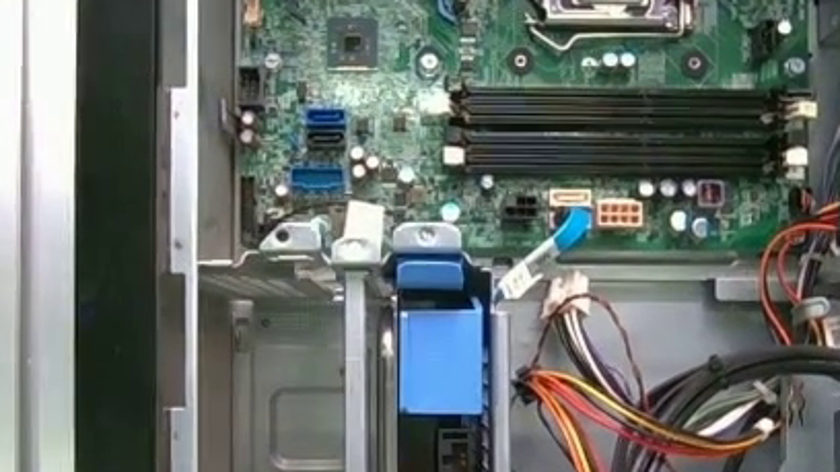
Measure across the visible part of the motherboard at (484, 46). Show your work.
Real size ≈ 24.6 cm
Endpoints: (241, 46), (808, 46)
Apparent size = 808 - 241 = 567 px
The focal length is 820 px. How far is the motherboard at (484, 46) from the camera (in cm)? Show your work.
Distance = focal length * real size / apparent size = 820 * 24.6 / 567 = 35.6 cm
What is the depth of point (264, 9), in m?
0.348
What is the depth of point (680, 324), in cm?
36.1
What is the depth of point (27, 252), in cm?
36.2
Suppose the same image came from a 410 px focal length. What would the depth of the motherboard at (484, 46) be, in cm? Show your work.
Distance = focal length * real size / apparent size = 410 * 24.6 / 567 = 17.8 cm
